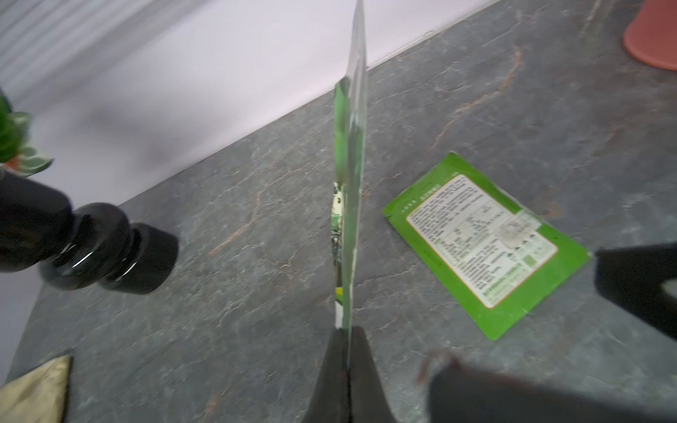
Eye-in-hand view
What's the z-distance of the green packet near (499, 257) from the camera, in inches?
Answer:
8.5 in
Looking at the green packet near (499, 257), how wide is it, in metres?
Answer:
0.102 m
